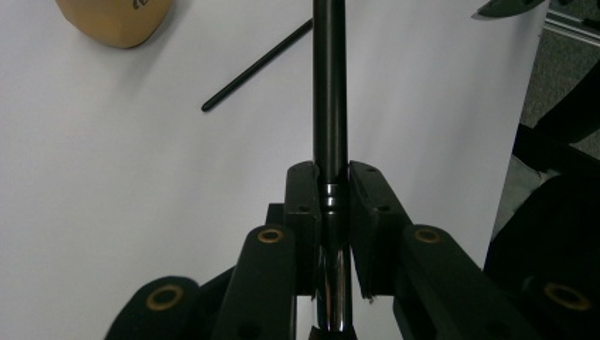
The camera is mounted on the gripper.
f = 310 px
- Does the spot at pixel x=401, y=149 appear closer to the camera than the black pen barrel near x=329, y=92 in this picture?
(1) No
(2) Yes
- (1)
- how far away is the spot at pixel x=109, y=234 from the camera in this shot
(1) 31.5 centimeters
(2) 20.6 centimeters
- (2)
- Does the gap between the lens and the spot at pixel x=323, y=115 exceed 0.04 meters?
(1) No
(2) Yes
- (2)
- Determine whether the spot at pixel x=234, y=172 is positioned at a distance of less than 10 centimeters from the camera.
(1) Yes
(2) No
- (2)
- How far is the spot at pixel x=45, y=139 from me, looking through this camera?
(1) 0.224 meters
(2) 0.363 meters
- (1)
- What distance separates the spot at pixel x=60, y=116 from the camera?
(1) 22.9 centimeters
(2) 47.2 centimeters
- (1)
